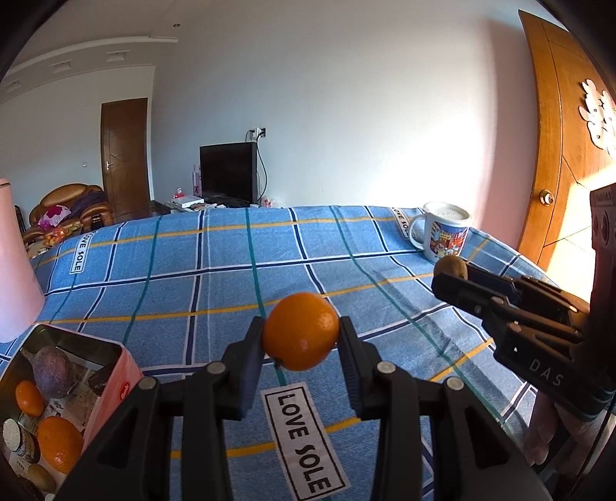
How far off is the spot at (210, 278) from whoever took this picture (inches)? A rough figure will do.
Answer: About 12 inches.
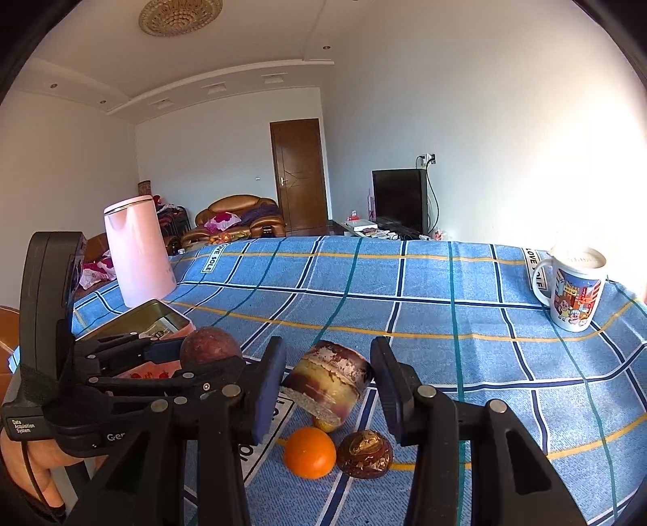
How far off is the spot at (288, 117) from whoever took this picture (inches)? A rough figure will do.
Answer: About 146 inches.
